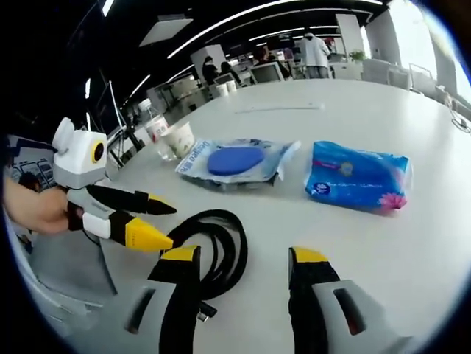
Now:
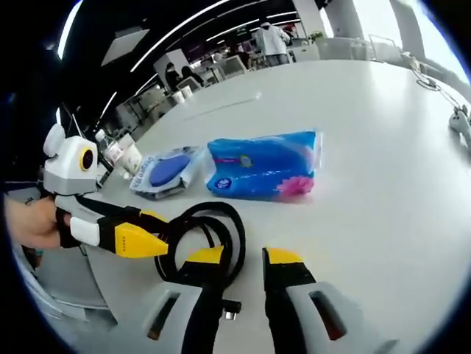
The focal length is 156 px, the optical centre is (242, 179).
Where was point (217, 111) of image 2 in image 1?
[279, 111]
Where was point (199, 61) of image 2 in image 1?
[236, 60]
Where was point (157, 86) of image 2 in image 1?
[191, 77]
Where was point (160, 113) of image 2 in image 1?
[190, 104]
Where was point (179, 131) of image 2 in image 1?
[235, 122]
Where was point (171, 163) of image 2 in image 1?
[240, 153]
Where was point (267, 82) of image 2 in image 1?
[324, 94]
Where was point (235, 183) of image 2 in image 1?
[335, 189]
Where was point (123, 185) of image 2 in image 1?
[160, 166]
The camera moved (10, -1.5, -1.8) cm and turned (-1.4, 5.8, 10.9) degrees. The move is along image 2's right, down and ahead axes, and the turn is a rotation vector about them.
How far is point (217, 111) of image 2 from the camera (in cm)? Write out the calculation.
Match in image 1: (279, 111)
Lens distortion: too large to triangulate
Estimated depth: about 43.4 cm
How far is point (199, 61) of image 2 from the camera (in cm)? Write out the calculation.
Match in image 1: (236, 60)
Lens distortion: too large to triangulate
Estimated depth: about 280.1 cm
